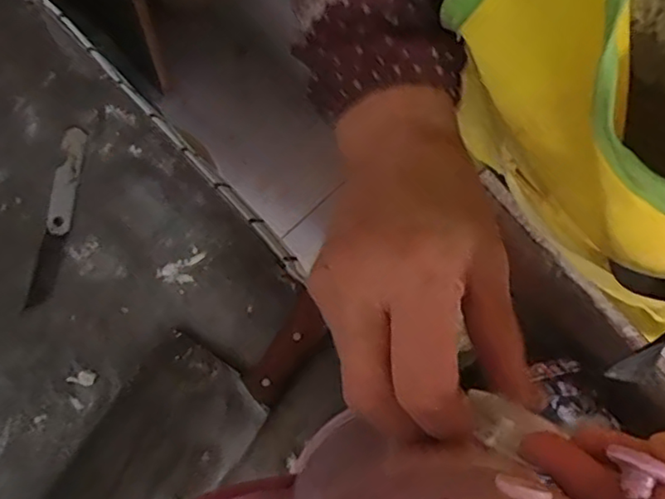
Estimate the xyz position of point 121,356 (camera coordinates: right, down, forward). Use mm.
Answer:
(-160, 81, 464)

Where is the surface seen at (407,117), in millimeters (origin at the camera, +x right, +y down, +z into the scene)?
(33, -58, 270)

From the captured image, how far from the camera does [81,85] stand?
50.6 cm

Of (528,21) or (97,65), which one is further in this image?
(97,65)

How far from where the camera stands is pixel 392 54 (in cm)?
26.4

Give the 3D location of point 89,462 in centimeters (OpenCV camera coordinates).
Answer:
(-17.7, 15.5, 44.8)

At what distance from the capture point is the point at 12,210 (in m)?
0.492

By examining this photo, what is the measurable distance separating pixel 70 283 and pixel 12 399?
0.095 metres

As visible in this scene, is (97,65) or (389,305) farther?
(97,65)

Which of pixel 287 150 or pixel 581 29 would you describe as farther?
pixel 287 150

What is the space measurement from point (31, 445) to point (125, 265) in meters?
0.149

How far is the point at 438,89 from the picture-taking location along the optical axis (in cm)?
27.3

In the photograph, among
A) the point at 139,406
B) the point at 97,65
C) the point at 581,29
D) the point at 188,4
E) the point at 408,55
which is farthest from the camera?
the point at 188,4

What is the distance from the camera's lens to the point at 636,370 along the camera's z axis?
0.429 metres

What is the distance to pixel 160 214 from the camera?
19.25 inches

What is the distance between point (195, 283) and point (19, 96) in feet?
0.707

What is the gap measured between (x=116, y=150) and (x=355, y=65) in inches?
11.56

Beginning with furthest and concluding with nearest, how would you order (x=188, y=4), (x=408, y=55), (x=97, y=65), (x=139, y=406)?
(x=188, y=4), (x=97, y=65), (x=139, y=406), (x=408, y=55)

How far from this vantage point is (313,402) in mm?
471

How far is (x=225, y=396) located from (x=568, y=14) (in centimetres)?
34.7

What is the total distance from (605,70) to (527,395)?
0.148 meters

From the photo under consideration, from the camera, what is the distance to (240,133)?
137.8 centimetres

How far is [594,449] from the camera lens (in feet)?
0.728
